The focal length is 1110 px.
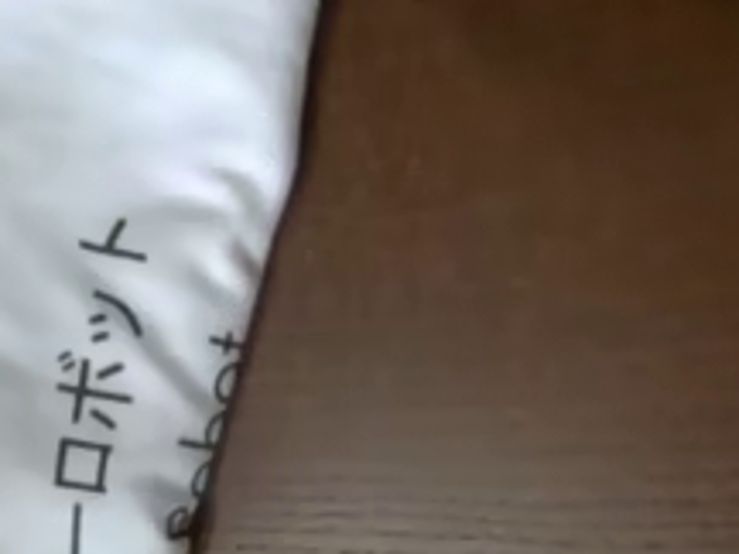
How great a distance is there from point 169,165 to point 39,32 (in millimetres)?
36

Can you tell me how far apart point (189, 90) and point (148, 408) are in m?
0.064

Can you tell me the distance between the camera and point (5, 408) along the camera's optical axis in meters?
0.217

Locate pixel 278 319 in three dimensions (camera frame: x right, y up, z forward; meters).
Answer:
(-0.020, -0.009, 0.241)

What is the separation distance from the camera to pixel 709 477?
22.5cm

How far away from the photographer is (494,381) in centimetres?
23.3

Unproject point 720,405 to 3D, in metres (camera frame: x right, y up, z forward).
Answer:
(0.066, -0.025, 0.224)

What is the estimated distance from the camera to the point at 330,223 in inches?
9.35

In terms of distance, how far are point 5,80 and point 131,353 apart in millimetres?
60

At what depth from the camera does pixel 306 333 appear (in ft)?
0.787

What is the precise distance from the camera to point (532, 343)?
0.231 meters

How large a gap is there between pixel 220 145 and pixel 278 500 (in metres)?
0.079

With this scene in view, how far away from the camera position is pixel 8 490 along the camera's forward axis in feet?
0.724

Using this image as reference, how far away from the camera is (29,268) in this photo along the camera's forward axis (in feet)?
0.711

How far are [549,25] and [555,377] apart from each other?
0.227 ft

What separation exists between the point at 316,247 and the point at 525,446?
59mm

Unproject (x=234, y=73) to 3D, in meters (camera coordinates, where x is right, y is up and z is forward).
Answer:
(-0.027, 0.039, 0.217)

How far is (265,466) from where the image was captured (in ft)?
0.799
